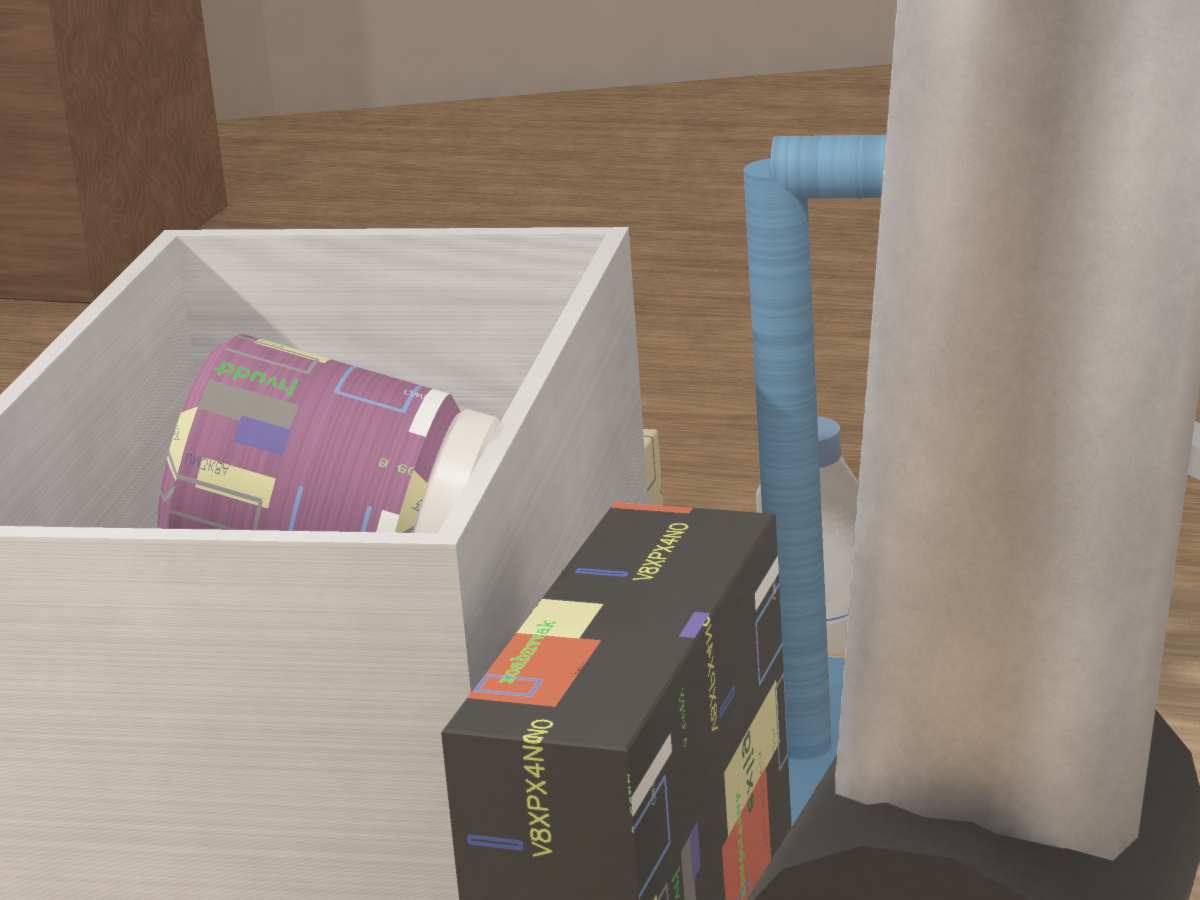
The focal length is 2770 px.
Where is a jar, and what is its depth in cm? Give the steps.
Pixel: (314, 447)
Edge pixels: (177, 424), (453, 504)
Apparent size = sqrt((453 - 177)**2 + (504 - 424)**2) = 287 px
True size ~ 9.6 cm
Depth = focal length * true size / apparent size = 2770 * 9.6 / 287 = 92.7 cm
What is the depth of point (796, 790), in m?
1.115
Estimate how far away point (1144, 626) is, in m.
0.660
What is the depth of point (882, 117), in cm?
416.4
